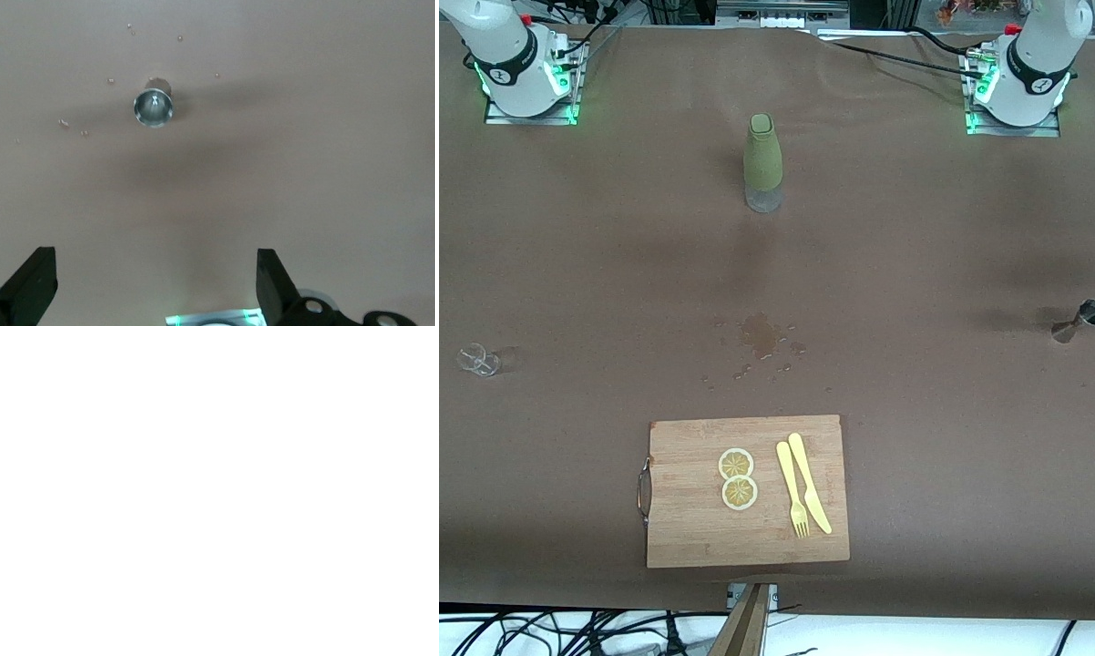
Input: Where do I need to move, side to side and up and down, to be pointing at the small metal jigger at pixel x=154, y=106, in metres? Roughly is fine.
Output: left 0.02 m and up 0.06 m
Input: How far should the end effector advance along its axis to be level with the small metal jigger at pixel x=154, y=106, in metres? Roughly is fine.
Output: 0.28 m
